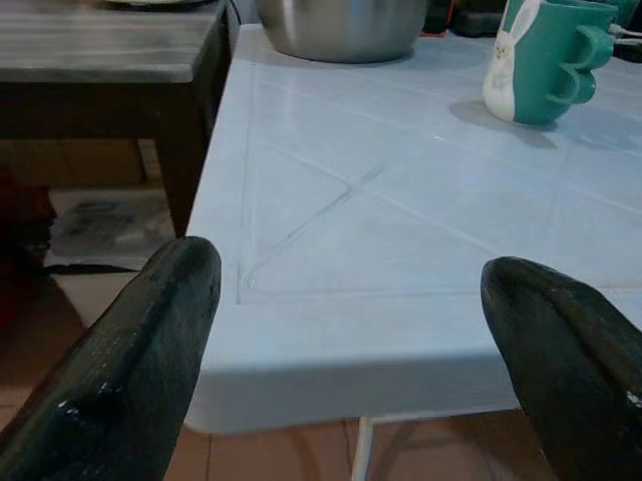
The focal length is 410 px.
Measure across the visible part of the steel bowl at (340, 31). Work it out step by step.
True size ≈ 20.9 cm
Edge pixels: (266, 31), (419, 31)
Size in pixels = 419 - 266 = 153 px
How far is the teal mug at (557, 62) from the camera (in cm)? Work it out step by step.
True size ≈ 8.5 cm
Edge pixels: (493, 52), (594, 68)
Size in pixels = sqrt((594 - 493)^2 + (68 - 52)^2) = 102 px
Distance = focal length * true size / size in pixels = 410 * 8.5 / 102 = 34.2 cm
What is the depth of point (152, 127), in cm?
53.1
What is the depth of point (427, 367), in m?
0.164
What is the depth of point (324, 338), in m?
0.160
